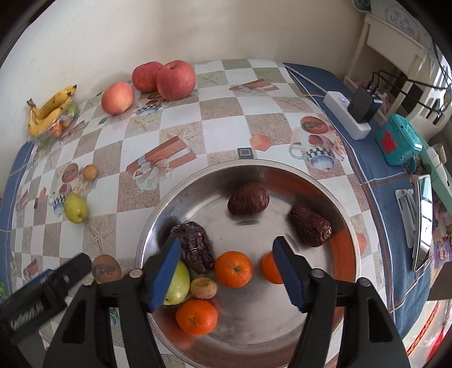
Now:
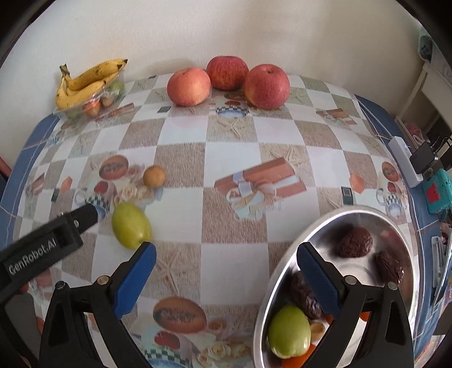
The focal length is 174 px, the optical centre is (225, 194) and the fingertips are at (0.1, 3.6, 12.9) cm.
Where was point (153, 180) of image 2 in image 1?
[87, 175]
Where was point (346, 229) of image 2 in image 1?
[235, 186]
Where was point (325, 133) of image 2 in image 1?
[228, 104]
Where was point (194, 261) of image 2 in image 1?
[112, 227]
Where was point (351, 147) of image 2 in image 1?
[258, 110]
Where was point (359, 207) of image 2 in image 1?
[240, 161]
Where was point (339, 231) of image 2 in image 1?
[227, 189]
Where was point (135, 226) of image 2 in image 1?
[73, 205]
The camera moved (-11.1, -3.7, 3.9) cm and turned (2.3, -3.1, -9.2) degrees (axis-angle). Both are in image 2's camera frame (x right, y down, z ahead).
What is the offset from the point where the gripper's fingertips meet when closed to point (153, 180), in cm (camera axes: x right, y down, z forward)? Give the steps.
In image 1: (87, 175)
Lens distortion: too large to triangulate
Estimated depth: about 17.2 cm
Right of the camera: about -7.6 cm
Down from the camera: about -1.5 cm
Offset = (right, down, depth) - fingertips = (-7.6, -1.5, 17.2) - (0.1, 3.6, 12.9) = (-7.7, -5.1, 4.3) cm
Between the fingers? no
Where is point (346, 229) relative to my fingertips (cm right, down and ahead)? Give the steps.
In image 1: (235, 186)
Lens distortion: too large to triangulate
Estimated depth: about 15.1 cm
Right of the camera: about 13.0 cm
Down from the camera: about 3.7 cm
Offset = (right, down, depth) - fingertips = (13.0, 3.7, 15.1) - (0.1, 3.6, 12.9) = (12.9, 0.1, 2.2) cm
Between the fingers? no
